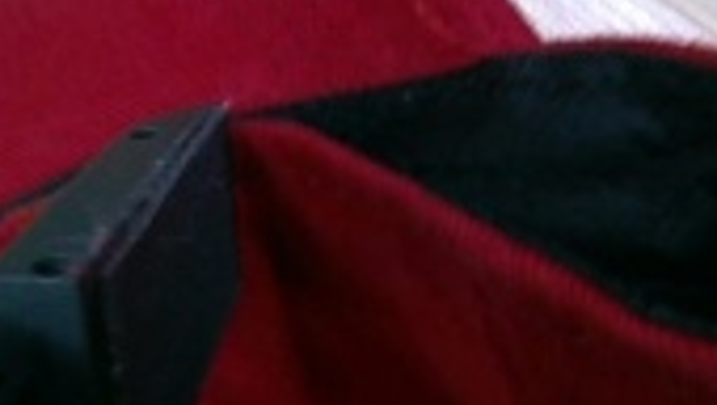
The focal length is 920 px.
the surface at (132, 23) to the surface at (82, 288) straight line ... 4.3 inches
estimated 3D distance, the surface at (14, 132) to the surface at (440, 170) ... 4.1 inches
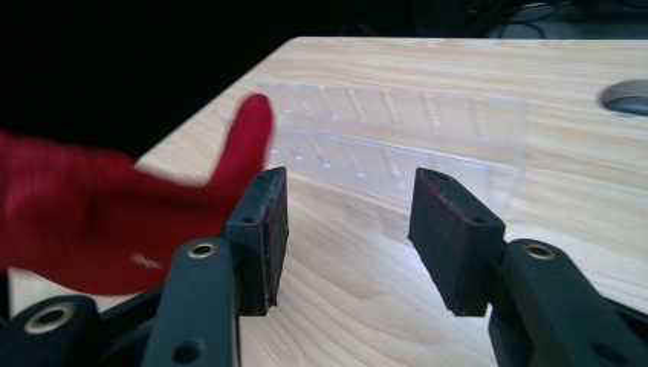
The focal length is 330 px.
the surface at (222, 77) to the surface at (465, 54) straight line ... 31.8 inches
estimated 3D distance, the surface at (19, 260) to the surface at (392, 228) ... 8.9 inches
